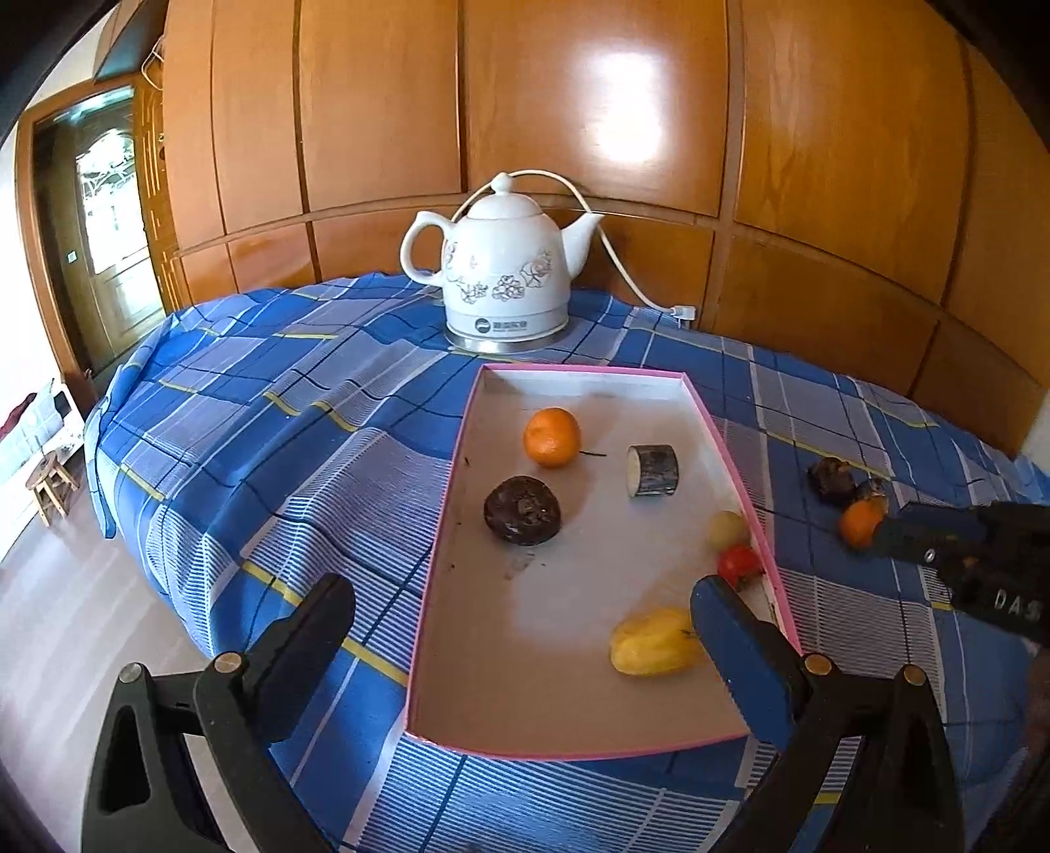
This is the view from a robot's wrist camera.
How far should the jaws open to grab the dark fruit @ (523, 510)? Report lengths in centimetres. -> around 4.3 centimetres
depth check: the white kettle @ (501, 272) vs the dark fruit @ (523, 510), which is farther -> the white kettle
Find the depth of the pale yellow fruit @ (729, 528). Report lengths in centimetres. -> around 22.0 centimetres
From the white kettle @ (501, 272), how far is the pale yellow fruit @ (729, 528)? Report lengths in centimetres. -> around 31.8 centimetres
